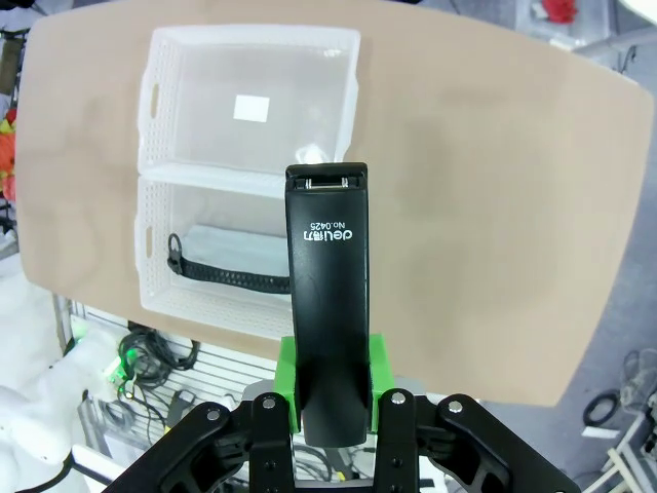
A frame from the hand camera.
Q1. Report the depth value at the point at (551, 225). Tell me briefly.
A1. 49.7 centimeters.

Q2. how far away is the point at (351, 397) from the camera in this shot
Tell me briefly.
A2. 12.8 centimeters.

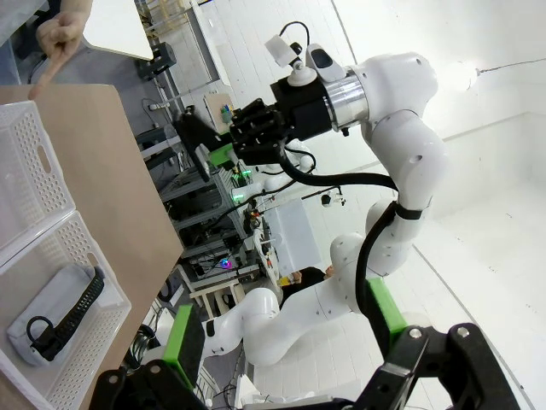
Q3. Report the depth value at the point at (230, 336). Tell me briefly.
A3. 81.7 centimeters.

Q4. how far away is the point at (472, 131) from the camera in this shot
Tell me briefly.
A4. 399.6 centimeters.

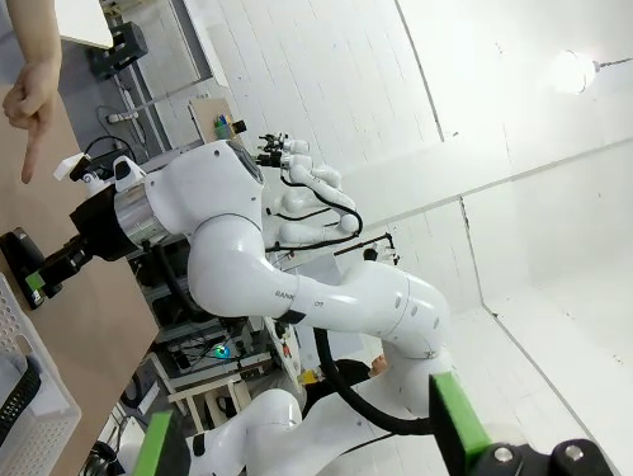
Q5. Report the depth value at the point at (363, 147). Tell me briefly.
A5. 420.9 centimeters.

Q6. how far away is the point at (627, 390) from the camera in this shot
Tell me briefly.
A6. 282.0 centimeters.

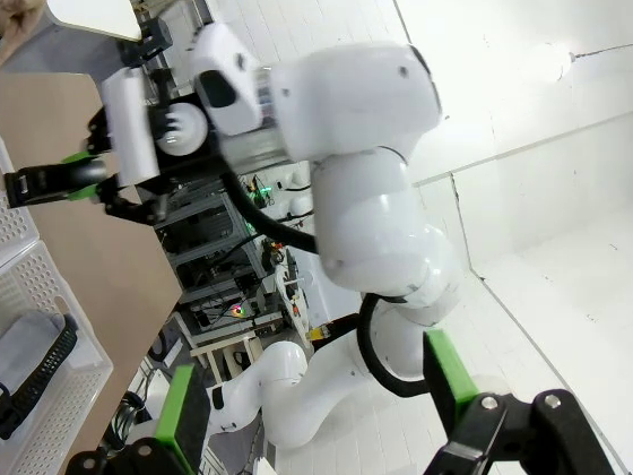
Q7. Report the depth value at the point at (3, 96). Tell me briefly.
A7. 50.3 centimeters.

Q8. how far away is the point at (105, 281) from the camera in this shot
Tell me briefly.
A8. 69.3 centimeters.

